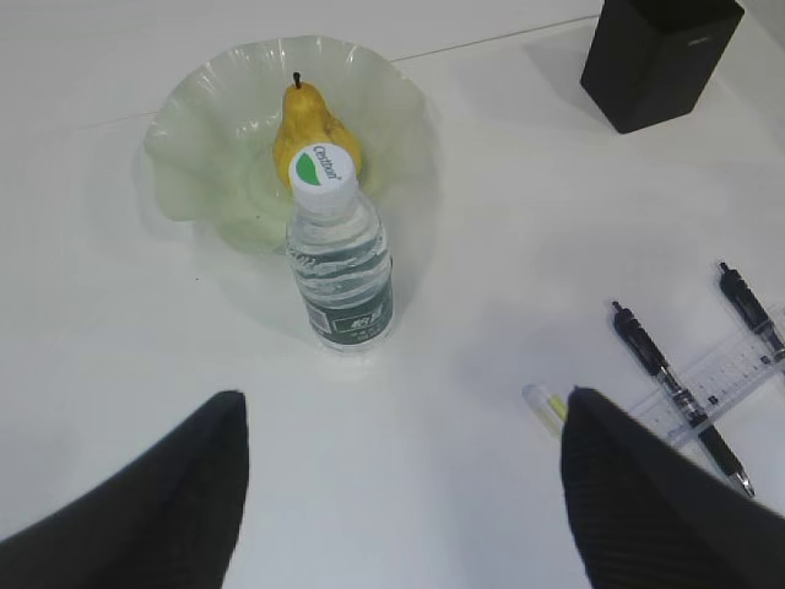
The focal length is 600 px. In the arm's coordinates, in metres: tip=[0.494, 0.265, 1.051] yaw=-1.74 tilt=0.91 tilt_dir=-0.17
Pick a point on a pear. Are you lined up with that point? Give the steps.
Pear: pixel (309, 123)
Where the gripper would land, going straight down: (398, 569)
Error right in the picture ≈ -0.066 m
Error up in the picture ≈ 0.288 m
Picture right, in the arm's axes = (cos(yaw), sin(yaw)) = (cos(-1.74), sin(-1.74)) = (-0.168, -0.986)
Picture up, in the arm's axes = (-sin(yaw), cos(yaw)) = (0.986, -0.168)
Move = error right · picture right + error up · picture up = -0.066 · (-0.168, -0.986) + 0.288 · (0.986, -0.168) = (0.295, 0.017) m
Goal = tip + move = (0.494, 0.265) + (0.295, 0.017) = (0.789, 0.282) m
Distance to move = √(0.295² + 0.017²) = 0.295 m
Lined up (within 0.02 m)? 0.295 ≥ 0.02, so no
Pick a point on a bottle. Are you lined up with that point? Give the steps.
Bottle: pixel (336, 238)
Where the gripper would land, going straight down: (398, 569)
Error right in the picture ≈ -0.033 m
Error up in the picture ≈ 0.142 m
Picture right, in the arm's axes = (cos(yaw), sin(yaw)) = (cos(-1.74), sin(-1.74)) = (-0.168, -0.986)
Picture up, in the arm's axes = (-sin(yaw), cos(yaw)) = (0.986, -0.168)
Move = error right · picture right + error up · picture up = -0.033 · (-0.168, -0.986) + 0.142 · (0.986, -0.168) = (0.146, 0.009) m
Goal = tip + move = (0.494, 0.265) + (0.146, 0.009) = (0.640, 0.274) m
Distance to move = √(0.146² + 0.009²) = 0.146 m
Lined up (within 0.02 m)? 0.146 ≥ 0.02, so no
